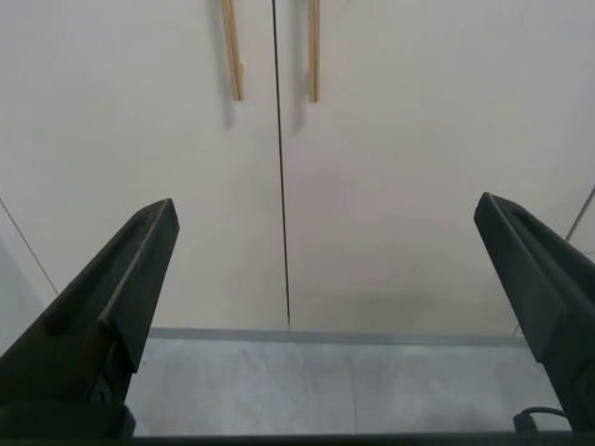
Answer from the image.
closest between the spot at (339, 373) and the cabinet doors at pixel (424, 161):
The cabinet doors at pixel (424, 161)
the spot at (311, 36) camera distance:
0.376 m
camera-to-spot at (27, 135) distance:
0.451 m
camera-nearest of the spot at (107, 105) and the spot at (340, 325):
The spot at (107, 105)
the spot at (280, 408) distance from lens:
0.689 m
